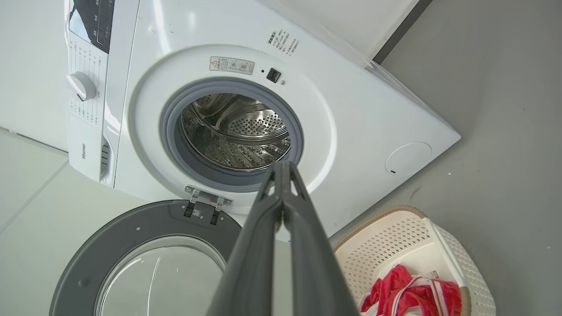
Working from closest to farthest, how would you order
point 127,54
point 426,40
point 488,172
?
point 127,54
point 488,172
point 426,40

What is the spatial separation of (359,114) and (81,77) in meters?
0.554

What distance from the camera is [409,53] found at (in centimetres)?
80.9

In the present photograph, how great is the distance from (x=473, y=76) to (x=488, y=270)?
0.476 metres

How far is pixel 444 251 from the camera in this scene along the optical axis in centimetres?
32.8

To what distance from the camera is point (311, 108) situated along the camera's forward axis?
18.24 inches

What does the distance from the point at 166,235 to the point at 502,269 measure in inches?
28.24

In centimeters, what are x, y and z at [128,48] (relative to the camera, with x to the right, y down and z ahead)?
(-26.2, -18.9, 37.2)

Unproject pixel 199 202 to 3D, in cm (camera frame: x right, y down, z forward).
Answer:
(-22.6, 13.1, 62.4)

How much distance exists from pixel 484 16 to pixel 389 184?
55.2cm

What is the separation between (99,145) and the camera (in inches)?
20.19

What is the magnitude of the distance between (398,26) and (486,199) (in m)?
0.740

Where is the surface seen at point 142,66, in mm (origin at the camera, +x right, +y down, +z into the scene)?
(-249, -165, 393)

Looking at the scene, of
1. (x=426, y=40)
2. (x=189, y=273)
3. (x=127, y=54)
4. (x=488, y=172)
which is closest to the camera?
(x=127, y=54)

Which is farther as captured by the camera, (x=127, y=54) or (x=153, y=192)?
(x=153, y=192)

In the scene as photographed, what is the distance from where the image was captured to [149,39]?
36.2 cm

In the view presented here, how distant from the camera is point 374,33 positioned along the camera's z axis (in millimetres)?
875

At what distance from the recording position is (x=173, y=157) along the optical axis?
0.560 m

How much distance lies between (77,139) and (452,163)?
0.920 meters

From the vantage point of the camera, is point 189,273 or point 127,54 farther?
point 189,273

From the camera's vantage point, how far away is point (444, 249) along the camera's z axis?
32.9 centimetres

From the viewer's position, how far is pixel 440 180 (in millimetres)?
539
